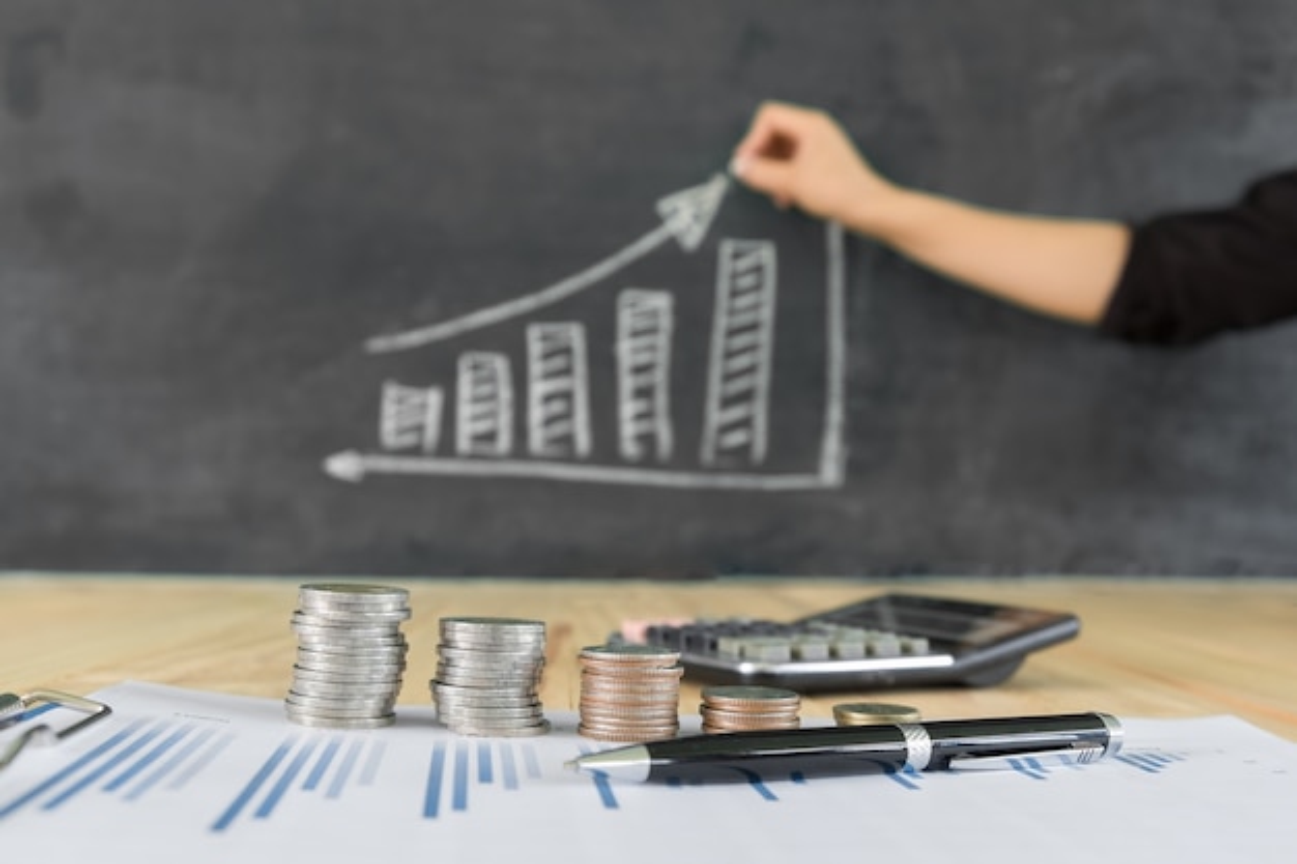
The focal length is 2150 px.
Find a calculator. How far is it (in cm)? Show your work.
Position in the image: (869, 643)
Edges: (641, 639), (1080, 626)
Apparent span = √((1080 − 641)² + (639 − 626)²) = 439 px
True span ≈ 12.8 cm
Depth = focal length × true span / apparent span = 2150 × 12.8 / 439 = 62.7 cm
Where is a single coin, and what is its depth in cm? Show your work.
Position in the image: (340, 722)
Edges: (289, 720), (394, 722)
Apparent span = √((394 − 289)² + (722 − 720)²) = 105 px
True span ≈ 2.6 cm
Depth = focal length × true span / apparent span = 2150 × 2.6 / 105 = 53.2 cm
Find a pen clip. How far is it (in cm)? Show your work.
Position in the image: (1016, 759)
Edges: (949, 765), (1107, 749)
Apparent span = √((1107 − 949)² + (765 − 749)²) = 159 px
True span ≈ 3.8 cm
Depth = focal length × true span / apparent span = 2150 × 3.8 / 159 = 51.4 cm
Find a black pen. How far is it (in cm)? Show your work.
Position in the image: (858, 746)
Edges: (568, 763), (1119, 734)
Apparent span = √((1119 − 568)² + (763 − 734)²) = 552 px
True span ≈ 12.5 cm
Depth = focal length × true span / apparent span = 2150 × 12.5 / 552 = 48.7 cm
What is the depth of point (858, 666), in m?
0.610
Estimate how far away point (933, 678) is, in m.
0.618
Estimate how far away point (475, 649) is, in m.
0.532
